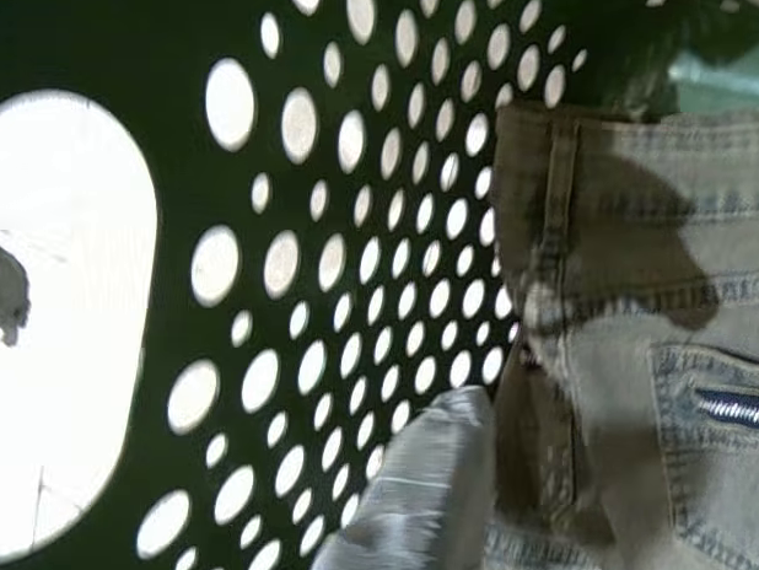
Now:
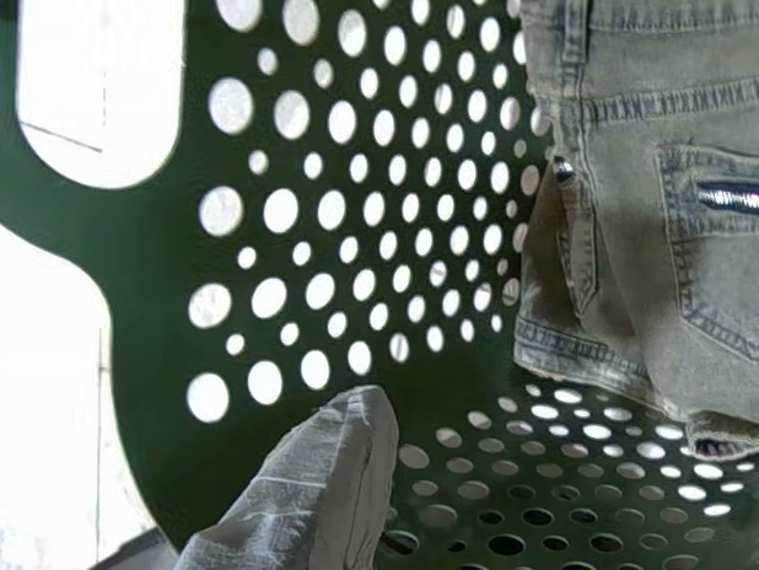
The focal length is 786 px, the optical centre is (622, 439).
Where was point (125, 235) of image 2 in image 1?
moved
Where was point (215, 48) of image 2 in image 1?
moved
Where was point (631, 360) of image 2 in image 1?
out of view
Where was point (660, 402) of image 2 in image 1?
out of view
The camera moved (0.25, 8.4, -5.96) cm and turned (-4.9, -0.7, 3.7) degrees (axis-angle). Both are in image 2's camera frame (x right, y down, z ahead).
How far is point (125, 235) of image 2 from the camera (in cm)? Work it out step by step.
Match in image 1: it moved, so can't triangulate
Depth ≈ 28.4 cm
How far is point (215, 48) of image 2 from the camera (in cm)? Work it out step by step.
Match in image 1: it moved, so can't triangulate
Depth ≈ 29.5 cm
